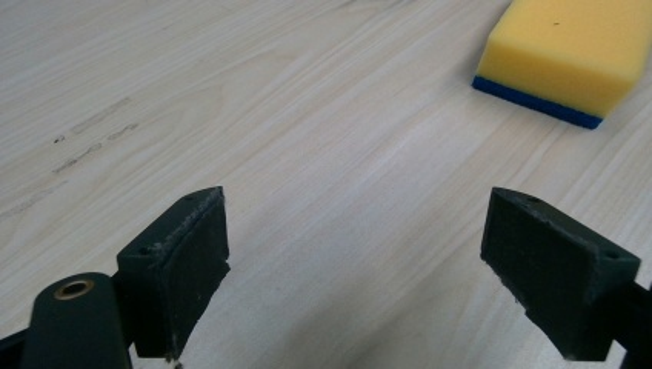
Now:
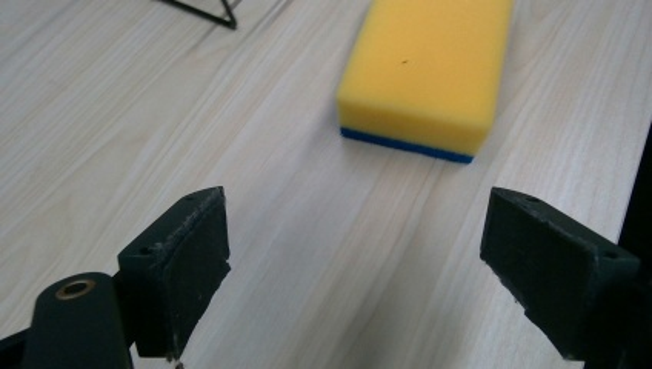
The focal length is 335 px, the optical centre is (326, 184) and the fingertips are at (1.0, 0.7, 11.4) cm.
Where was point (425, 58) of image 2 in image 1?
[576, 24]
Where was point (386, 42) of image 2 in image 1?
[540, 8]
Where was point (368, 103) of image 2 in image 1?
[517, 47]
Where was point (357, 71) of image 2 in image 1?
[511, 23]
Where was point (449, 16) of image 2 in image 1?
out of view
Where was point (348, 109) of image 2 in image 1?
[494, 52]
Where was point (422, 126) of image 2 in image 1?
[562, 78]
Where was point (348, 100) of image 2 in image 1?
[499, 42]
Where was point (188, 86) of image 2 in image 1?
[337, 29]
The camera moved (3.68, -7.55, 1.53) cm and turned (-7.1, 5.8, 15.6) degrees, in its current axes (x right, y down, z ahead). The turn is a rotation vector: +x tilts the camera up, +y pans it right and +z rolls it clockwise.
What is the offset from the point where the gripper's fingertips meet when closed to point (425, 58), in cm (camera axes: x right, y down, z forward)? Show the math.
Match in image 1: (576, 24)
Lens distortion: small
Without the rotation = (576, 24) rotated by (7.1, -5.8, -15.6) degrees = (487, -78)
Shift in y = -78 − 58 = -136 px
Pixels from centre = -78 − 184 = -262 px
Depth = (focal length × move down − pixels from centre × move ahead) ÷ shift = (335 × (-7.55) − (-262) × 1.53) ÷ (-136) = (-2529.25 − (-400.86)) ÷ (-136) = -2128.39 ÷ (-136) = 15.6 cm
Right of the camera = (x − centre x) × depth ÷ focal length = (425 − 326) × 15.6 ÷ 335 = 4.6 cm
Down from the camera = (y − centre y) × depth ÷ focal length = (58 − 184) × 15.6 ÷ 335 = -5.9 cm
Offset = (right, down, depth) − fingertips = (4.6, -5.9, 15.6) − (1.0, 0.7, 11.4) = (3.6, -6.6, 4.2) cm
If I closed now, would that point be between the fingertips? no
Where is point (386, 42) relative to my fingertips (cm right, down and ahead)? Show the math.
Match in image 1: (540, 8)
Lens distortion: small
Without the rotation = (540, 8) rotated by (7.1, -5.8, -15.6) degrees = (450, -87)
Shift in y = -87 − 42 = -129 px
Pixels from centre = -87 − 184 = -271 px
Depth = (focal length × move down − pixels from centre × move ahead) ÷ shift = (335 × (-7.55) − (-271) × 1.53) ÷ (-129) = (-2529.25 − (-414.63)) ÷ (-129) = -2114.62 ÷ (-129) = 16.4 cm
Right of the camera = (x − centre x) × depth ÷ focal length = (386 − 326) × 16.4 ÷ 335 = 2.9 cm
Down from the camera = (y − centre y) × depth ÷ focal length = (42 − 184) × 16.4 ÷ 335 = -7.0 cm
Offset = (right, down, depth) − fingertips = (2.9, -7.0, 16.4) − (1.0, 0.7, 11.4) = (1.9, -7.7, 5.0) cm
If I closed now, would that point be between the fingertips? no
